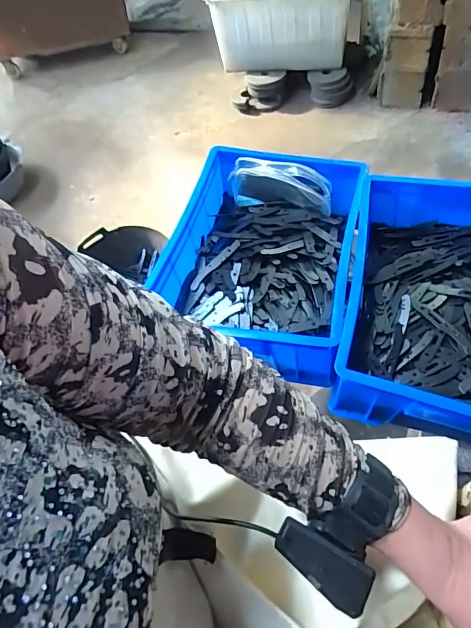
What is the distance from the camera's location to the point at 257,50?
6.230 ft

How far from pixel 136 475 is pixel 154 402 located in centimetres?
4.3

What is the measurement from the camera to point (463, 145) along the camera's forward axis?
6.142 ft

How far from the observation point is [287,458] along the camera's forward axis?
29.5 cm

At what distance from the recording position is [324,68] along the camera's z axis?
6.309 feet

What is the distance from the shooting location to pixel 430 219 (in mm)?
720

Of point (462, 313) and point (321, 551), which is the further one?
point (462, 313)

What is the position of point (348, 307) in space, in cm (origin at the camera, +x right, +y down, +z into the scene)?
(15.9, -1.1, 55.7)

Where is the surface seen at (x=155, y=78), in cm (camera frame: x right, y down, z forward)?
(-48.2, -146.3, 252.5)

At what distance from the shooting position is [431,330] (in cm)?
59.4

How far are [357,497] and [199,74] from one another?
256.0cm

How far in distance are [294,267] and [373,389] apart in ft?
1.005

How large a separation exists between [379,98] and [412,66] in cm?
20.1

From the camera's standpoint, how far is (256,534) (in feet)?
1.237

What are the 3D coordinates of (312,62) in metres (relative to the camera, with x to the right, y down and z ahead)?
(0.384, -1.227, 1.912)

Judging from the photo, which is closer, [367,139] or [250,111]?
[367,139]

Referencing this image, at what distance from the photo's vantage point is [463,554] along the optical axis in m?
0.292

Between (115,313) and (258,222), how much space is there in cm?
57.0

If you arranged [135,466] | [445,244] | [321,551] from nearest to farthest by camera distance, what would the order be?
[135,466]
[321,551]
[445,244]

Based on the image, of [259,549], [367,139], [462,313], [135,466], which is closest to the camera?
[135,466]

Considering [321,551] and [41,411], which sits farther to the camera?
[321,551]

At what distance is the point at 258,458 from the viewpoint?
299 millimetres

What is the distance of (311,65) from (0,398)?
219.6 cm
